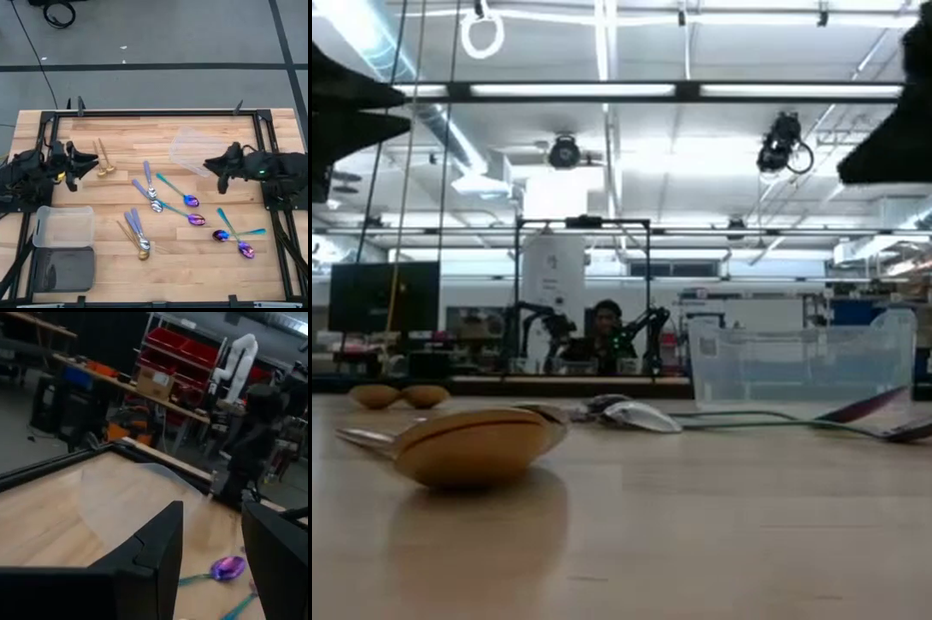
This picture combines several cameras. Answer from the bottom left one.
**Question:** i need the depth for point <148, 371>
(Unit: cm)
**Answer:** Estimated at 262.1 centimeters.

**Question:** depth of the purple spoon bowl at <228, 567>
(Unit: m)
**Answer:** Its depth is about 0.445 meters.

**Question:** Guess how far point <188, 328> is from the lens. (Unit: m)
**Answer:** Close to 3.685 meters.

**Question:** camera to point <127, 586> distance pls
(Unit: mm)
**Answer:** Approximately 39 millimeters.

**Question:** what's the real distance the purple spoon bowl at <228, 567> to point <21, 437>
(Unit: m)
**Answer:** About 2.581 meters.

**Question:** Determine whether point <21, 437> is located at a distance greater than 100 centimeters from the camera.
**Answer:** Yes.

